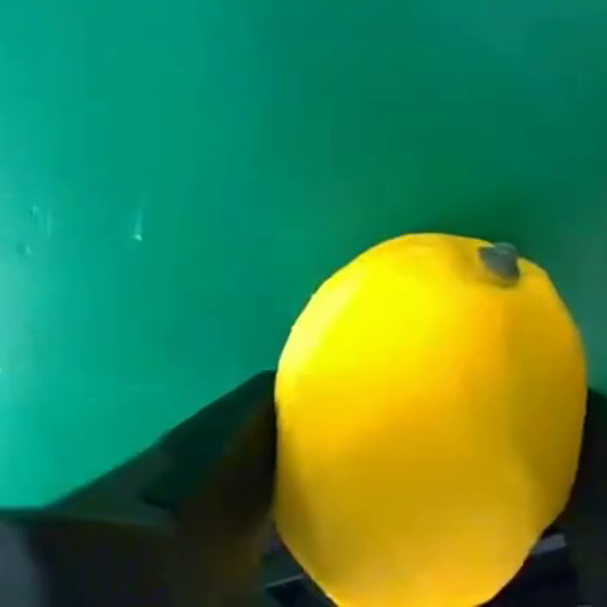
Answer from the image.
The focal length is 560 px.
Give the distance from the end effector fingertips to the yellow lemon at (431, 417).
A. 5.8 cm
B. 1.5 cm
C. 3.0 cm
C.
